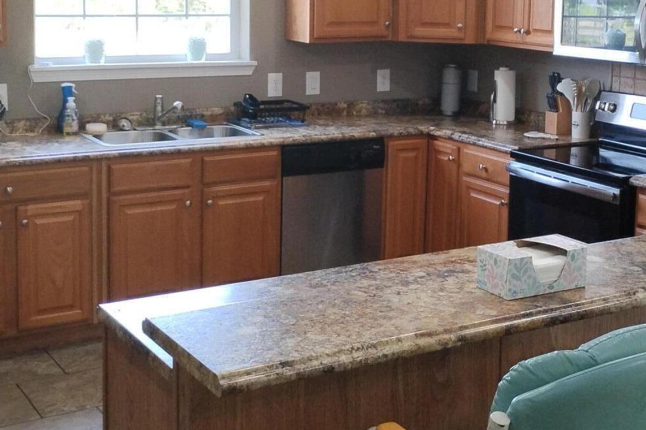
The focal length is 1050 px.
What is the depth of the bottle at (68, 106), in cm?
519.4
